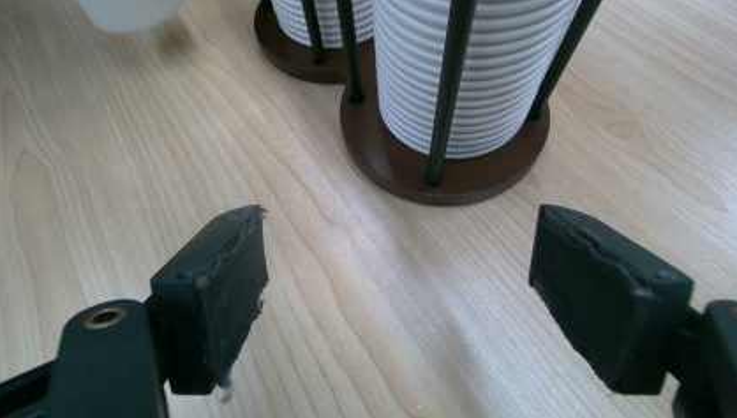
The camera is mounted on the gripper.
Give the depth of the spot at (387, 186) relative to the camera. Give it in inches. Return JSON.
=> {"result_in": 7.3}
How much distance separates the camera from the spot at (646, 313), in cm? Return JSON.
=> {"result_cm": 6.4}
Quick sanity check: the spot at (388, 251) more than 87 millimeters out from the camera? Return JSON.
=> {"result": true}
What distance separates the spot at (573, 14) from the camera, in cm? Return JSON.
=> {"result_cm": 13.9}
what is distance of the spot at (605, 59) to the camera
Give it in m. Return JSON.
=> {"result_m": 0.220}
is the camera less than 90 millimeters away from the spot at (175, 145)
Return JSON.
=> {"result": false}
